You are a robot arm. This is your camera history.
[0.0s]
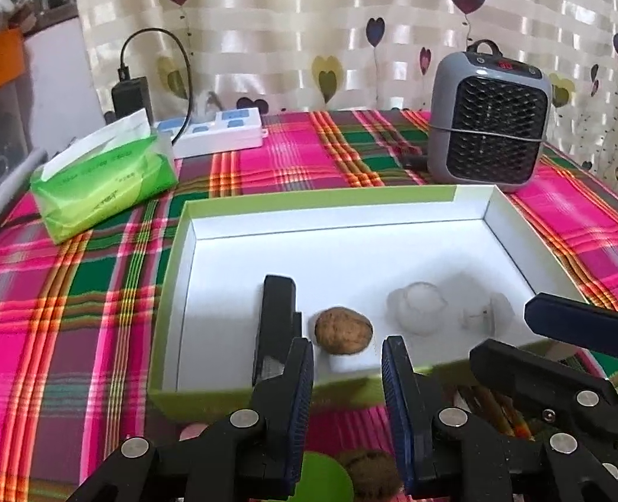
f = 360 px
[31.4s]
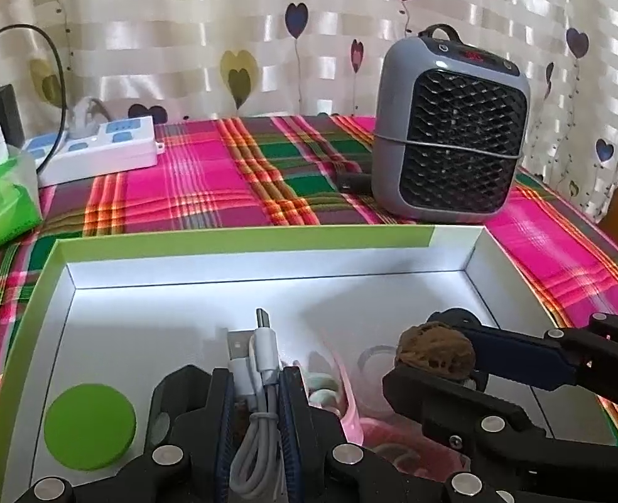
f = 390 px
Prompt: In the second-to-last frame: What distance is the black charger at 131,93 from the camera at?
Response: 13.8 in

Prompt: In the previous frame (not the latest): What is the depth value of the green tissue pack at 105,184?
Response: 11.3 in

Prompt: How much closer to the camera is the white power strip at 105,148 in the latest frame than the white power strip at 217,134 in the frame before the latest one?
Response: 3.7 in

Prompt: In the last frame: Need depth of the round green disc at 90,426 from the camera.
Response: 4.0 in

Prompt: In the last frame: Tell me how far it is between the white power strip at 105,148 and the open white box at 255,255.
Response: 7.8 in

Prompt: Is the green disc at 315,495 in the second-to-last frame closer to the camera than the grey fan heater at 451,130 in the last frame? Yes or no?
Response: yes

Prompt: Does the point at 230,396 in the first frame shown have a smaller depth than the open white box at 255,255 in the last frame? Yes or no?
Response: yes

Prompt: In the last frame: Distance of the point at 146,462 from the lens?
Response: 2.7 in

